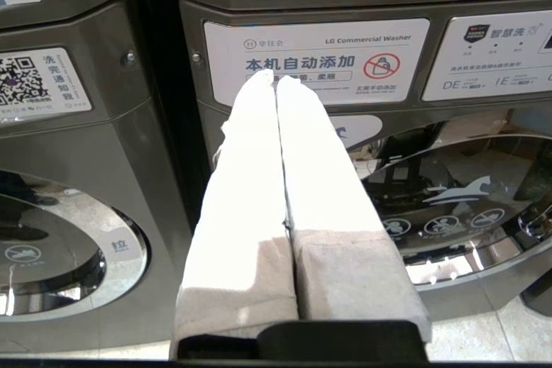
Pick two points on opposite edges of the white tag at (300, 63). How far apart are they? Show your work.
Actual size ≈ 18.8 cm
Edges: (210, 65), (417, 61)
Apparent size = sqrt((417 - 210)^2 + (65 - 61)^2) = 207 px
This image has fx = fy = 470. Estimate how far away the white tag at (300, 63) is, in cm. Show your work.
Depth = focal length * actual size / apparent size = 470 * 18.8 / 207 = 42.7 cm
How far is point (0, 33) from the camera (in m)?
0.383
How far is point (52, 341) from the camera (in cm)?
104.5
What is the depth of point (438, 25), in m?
0.387
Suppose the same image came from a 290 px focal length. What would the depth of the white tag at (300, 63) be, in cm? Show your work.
Depth = focal length * actual size / apparent size = 290 * 18.8 / 207 = 26.3 cm
